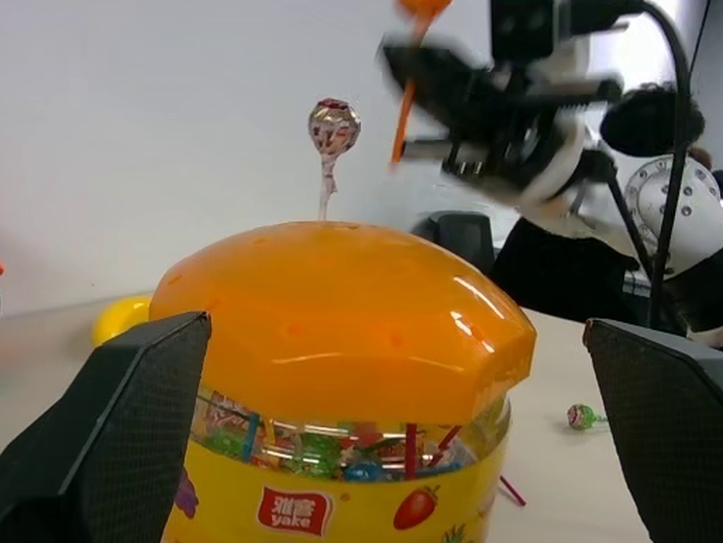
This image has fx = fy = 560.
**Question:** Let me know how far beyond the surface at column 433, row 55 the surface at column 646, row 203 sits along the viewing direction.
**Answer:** Roughly 4.2 cm farther from the camera.

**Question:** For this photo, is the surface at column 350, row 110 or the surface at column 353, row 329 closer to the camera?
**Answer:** That would be the surface at column 353, row 329.

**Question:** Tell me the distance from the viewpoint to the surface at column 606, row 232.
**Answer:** That's 31.7 cm.

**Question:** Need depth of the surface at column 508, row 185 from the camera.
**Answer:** 29.0 cm, roughly.

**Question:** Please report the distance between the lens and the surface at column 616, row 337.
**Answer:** Maybe 9.3 cm.

